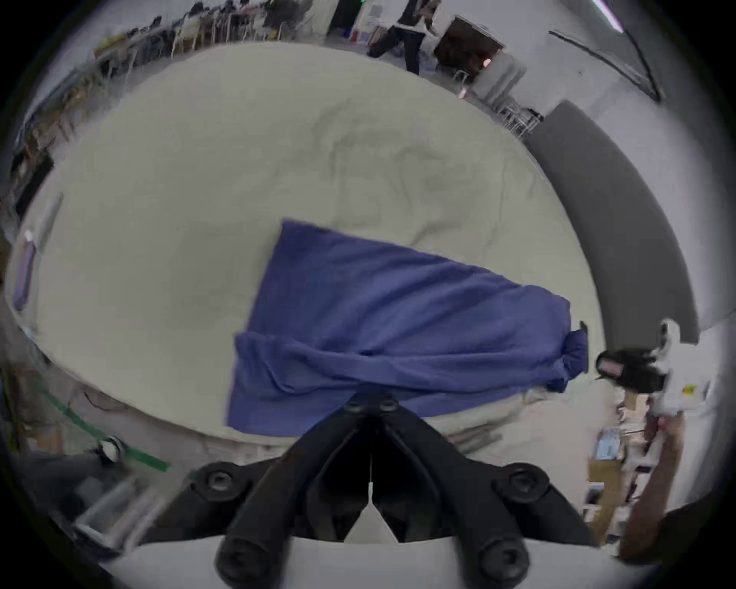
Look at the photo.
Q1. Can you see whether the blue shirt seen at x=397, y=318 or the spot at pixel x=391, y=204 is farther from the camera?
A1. the spot at pixel x=391, y=204

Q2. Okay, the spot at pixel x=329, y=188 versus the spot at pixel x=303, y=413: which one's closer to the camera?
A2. the spot at pixel x=303, y=413

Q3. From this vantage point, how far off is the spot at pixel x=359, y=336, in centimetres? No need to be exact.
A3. 20 cm

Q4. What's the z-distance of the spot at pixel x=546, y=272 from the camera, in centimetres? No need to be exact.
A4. 40 cm

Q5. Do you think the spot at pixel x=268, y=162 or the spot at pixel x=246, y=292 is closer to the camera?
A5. the spot at pixel x=246, y=292

